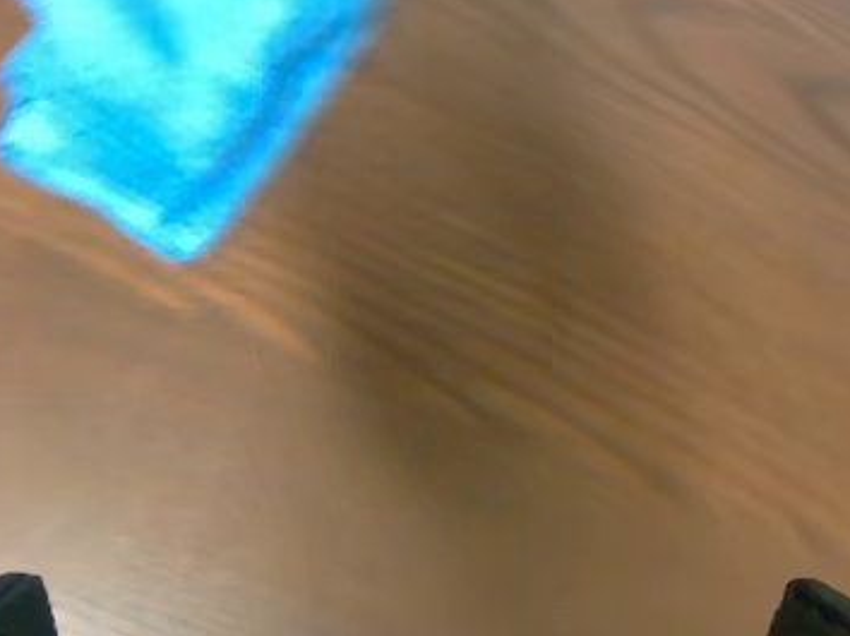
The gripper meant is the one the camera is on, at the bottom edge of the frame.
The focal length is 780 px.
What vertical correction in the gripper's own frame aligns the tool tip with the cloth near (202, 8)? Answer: up 5cm
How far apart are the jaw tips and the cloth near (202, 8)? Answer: 30cm
